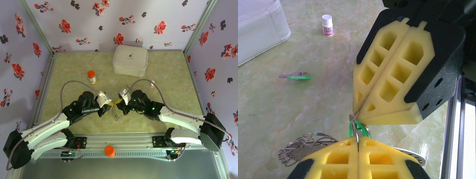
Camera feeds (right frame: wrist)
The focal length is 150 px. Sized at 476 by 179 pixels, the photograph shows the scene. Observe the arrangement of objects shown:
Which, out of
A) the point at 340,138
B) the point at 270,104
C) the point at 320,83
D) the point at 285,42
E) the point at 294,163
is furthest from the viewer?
the point at 285,42

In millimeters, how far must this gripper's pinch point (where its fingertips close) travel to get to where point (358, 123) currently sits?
8

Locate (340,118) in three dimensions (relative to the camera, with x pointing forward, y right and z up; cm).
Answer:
(27.5, -3.0, -5.4)

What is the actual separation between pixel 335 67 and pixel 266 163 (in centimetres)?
22.5

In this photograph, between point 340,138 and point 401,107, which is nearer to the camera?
point 401,107

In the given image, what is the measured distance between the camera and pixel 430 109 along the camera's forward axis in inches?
3.60

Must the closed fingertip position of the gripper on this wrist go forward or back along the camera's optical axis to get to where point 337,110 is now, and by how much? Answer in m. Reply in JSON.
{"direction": "forward", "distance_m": 0.188}

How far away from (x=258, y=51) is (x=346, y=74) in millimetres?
218

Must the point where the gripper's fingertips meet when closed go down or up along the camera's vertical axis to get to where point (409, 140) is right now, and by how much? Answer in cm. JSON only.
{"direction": "down", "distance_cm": 6.1}

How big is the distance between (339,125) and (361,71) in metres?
0.190

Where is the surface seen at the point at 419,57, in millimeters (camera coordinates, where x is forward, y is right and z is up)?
(78, 33, 17)

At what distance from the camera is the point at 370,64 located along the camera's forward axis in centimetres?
9.2

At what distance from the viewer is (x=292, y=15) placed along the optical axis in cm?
47.1

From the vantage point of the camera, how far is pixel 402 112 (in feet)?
0.241

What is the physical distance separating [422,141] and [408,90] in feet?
0.747

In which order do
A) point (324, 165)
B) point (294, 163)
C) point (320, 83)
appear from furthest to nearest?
point (320, 83)
point (294, 163)
point (324, 165)

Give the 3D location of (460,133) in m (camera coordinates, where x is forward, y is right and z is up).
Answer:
(0.274, 0.197, -0.083)

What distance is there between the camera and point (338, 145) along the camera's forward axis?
0.077 m

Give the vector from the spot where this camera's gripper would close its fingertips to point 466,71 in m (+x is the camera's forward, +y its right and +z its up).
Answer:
(0.007, 0.076, 0.043)

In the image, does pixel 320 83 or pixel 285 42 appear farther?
pixel 285 42

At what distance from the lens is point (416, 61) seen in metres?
0.081

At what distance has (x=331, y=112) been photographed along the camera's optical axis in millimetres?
281

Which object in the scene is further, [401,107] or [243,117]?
[243,117]

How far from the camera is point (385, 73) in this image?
83mm

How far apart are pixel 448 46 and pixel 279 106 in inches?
11.54

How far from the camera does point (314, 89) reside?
309 mm

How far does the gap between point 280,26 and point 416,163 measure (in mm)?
414
